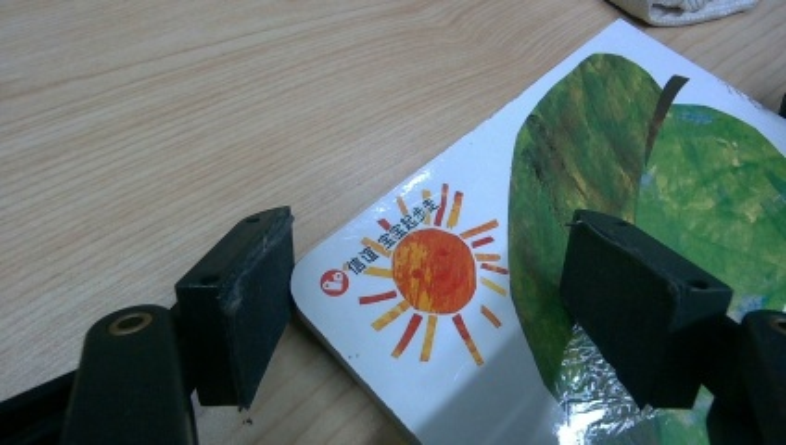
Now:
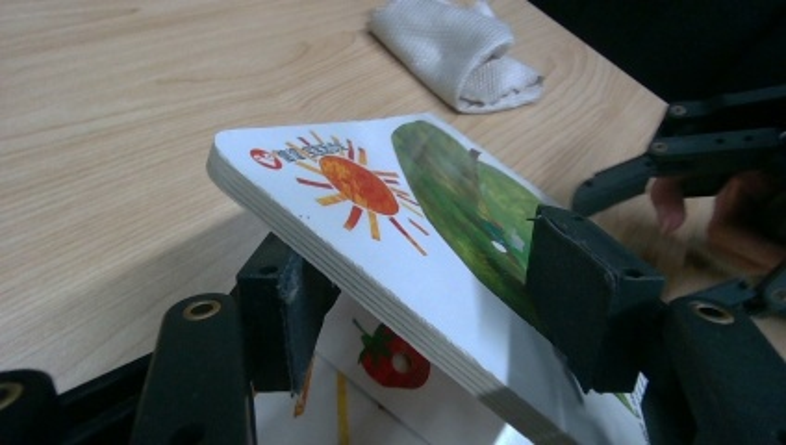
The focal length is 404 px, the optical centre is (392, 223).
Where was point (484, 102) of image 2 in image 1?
[684, 9]
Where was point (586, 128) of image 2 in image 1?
out of view
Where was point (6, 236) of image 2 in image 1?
[143, 166]
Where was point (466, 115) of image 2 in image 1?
[658, 28]
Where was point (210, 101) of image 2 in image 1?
[346, 17]
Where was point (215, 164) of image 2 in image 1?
moved
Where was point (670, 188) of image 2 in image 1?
out of view
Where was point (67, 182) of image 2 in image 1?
[201, 108]
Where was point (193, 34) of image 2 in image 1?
out of view
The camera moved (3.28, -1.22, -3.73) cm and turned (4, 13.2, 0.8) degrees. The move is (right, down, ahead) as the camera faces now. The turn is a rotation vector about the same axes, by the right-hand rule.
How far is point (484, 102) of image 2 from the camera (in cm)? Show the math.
In image 1: (684, 9)
Lens distortion: small
With the camera's turn undone = (684, 9) rotated by (-4, -13.2, -0.8) degrees = (552, 64)
Shift in x = 552 − 484 = 68 px
Pixels from centre = 552 − 392 = 160 px
Depth = (focal length × move right − pixels from centre × move ahead) ÷ shift = (404 × 3.28 − 160 × (-3.73)) ÷ 68 = (1325.12 − (-596.8)) ÷ 68 = 1921.92 ÷ 68 = 28.3 cm
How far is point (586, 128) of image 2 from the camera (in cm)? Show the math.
In image 1: out of view, so can't triangulate
Depth ≈ 32.2 cm
